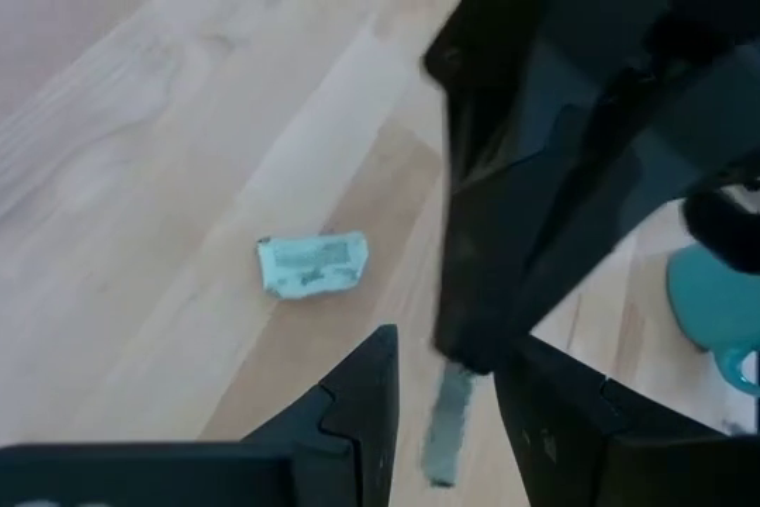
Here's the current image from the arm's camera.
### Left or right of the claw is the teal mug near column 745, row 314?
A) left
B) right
B

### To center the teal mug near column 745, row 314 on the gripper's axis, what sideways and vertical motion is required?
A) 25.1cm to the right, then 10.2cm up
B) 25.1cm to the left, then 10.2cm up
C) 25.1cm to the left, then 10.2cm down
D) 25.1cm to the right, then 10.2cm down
D

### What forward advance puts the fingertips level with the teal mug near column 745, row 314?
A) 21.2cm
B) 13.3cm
A

